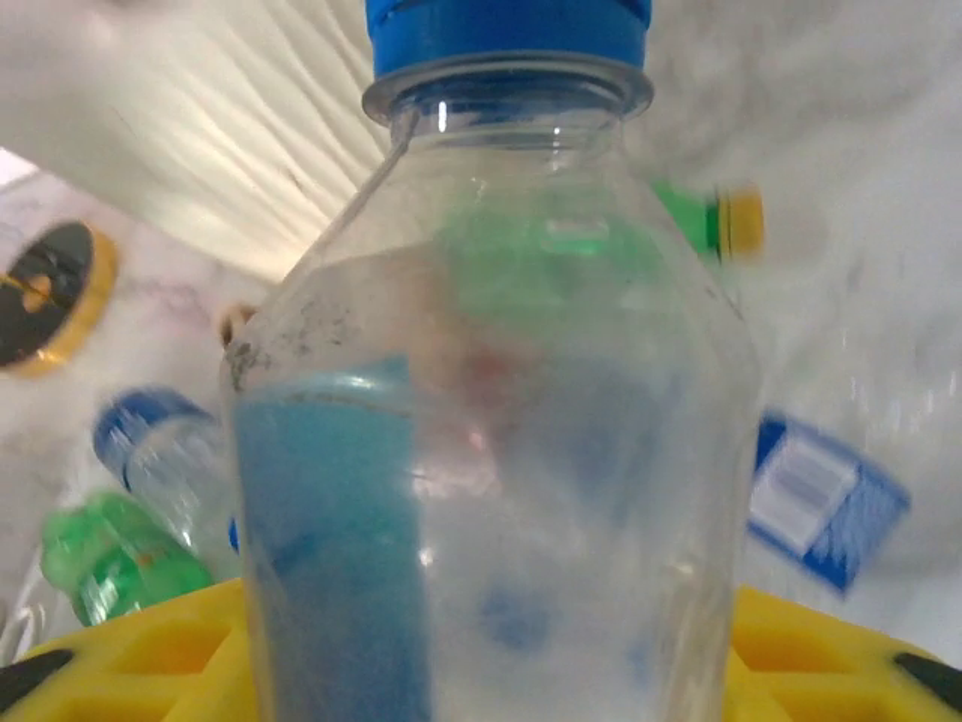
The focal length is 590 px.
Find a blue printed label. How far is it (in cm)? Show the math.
Pixel: (827, 507)
Edge pixels: (778, 549), (845, 447)
Apparent size = √((845 − 778)² + (549 − 447)²) = 122 px
True size ≈ 4.4 cm
Depth = focal length × true size / apparent size = 590 × 4.4 / 122 = 21.3 cm
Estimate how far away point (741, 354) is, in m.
0.245
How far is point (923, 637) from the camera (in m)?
0.217
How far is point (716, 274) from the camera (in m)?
0.298
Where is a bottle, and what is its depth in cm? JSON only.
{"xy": [108, 557], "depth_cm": 32.9}
